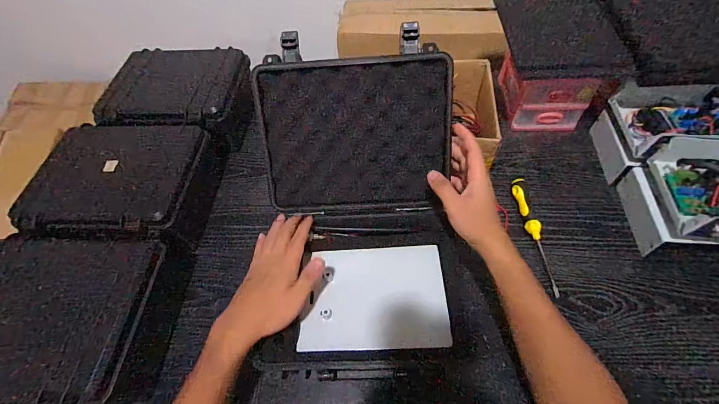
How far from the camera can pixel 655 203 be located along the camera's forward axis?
0.541 m

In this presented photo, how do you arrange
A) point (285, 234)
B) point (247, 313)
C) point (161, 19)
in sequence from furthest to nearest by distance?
1. point (161, 19)
2. point (285, 234)
3. point (247, 313)

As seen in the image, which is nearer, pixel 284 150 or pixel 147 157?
pixel 284 150

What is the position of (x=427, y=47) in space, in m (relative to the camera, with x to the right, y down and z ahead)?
(0.091, -0.208, 0.456)

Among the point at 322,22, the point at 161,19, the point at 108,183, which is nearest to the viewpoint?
the point at 108,183

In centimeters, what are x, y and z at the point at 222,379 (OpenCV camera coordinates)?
(-15.4, 19.9, 38.2)

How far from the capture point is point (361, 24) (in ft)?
3.139

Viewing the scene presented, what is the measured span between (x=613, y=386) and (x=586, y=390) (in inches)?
1.16

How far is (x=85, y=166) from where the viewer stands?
58.0 cm

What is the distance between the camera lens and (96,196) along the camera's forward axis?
21.77 inches

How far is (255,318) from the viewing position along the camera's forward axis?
15.81 inches

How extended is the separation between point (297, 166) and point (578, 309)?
488 mm

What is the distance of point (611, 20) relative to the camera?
627mm

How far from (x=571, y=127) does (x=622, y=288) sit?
1.068ft

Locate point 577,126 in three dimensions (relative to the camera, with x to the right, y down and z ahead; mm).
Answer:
(442, -152, 689)

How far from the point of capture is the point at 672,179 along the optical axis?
1.720 feet

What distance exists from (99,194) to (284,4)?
0.749 metres

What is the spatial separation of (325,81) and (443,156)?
20.5 cm

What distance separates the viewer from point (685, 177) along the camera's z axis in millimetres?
520

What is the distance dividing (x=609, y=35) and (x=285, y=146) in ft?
2.026

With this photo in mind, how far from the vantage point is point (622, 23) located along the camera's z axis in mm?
612

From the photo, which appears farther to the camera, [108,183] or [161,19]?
[161,19]

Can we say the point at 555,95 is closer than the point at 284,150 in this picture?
No
